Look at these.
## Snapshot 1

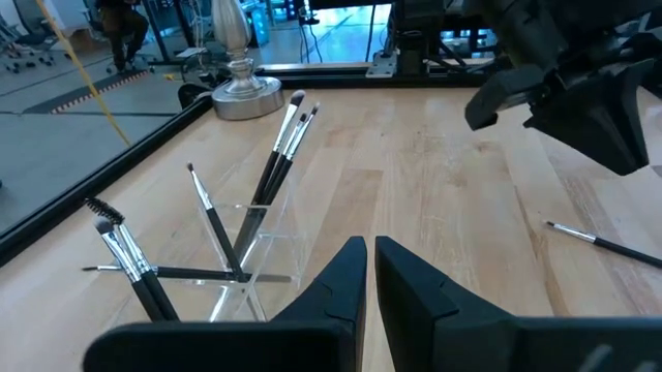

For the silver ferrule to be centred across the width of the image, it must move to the right.
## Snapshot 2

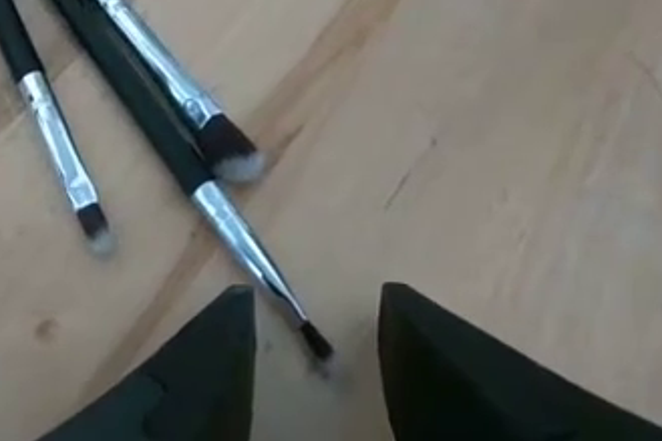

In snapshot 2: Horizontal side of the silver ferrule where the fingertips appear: right
